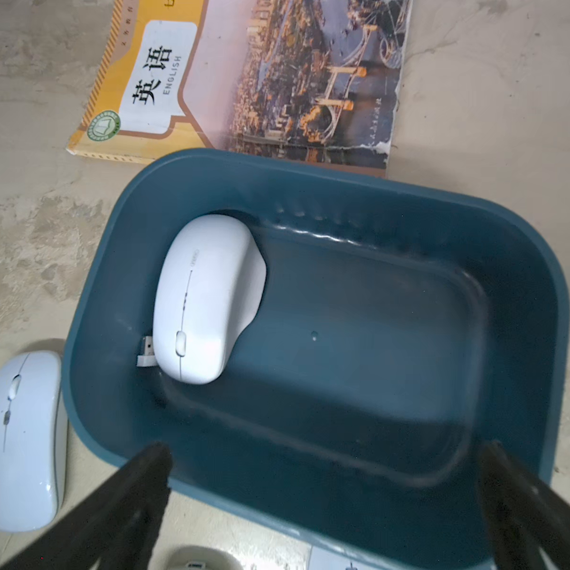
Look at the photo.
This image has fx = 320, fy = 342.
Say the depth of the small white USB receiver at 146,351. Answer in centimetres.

22.1 centimeters

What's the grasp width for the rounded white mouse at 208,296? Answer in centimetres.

6.7 centimeters

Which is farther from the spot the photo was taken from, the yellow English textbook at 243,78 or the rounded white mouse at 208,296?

the yellow English textbook

